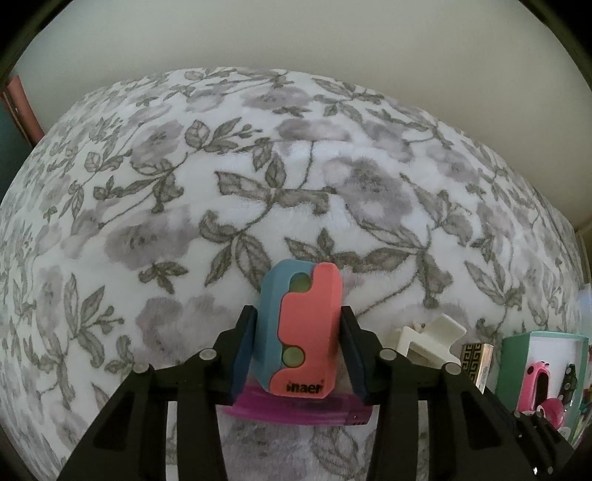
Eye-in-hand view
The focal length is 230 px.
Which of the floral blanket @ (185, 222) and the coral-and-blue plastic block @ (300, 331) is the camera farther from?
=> The floral blanket
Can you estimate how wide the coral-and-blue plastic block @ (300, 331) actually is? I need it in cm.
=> 4.0 cm
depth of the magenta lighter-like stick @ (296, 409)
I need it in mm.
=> 96 mm
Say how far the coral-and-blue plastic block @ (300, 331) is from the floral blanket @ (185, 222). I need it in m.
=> 0.107 m
